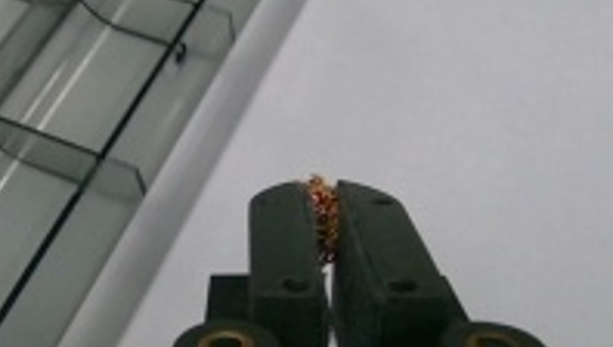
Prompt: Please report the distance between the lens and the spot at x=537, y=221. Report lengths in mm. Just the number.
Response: 196

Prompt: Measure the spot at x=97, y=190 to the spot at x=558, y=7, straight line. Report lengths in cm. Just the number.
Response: 16.6

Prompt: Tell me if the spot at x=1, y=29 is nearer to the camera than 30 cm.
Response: Yes.

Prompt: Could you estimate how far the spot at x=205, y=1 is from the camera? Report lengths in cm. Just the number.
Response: 18.1

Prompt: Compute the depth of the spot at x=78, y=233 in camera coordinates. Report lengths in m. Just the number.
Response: 0.157

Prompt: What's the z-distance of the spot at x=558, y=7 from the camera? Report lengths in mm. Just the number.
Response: 236

